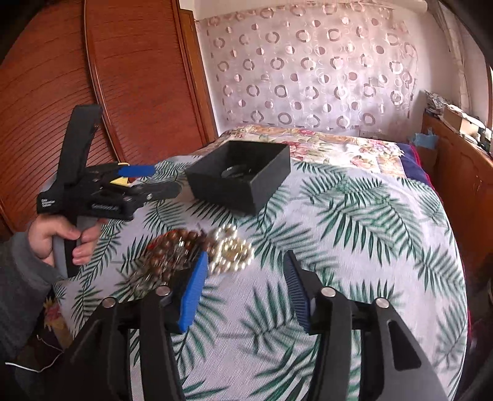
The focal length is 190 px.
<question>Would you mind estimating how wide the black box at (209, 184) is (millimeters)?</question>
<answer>159 millimeters.</answer>
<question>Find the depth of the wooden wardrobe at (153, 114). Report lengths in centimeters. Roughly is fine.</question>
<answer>95 centimeters.</answer>
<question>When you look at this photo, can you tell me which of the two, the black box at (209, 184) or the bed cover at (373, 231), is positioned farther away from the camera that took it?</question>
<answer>The black box.</answer>
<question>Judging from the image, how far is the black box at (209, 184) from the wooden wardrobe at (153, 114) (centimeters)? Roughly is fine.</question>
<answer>99 centimeters.</answer>
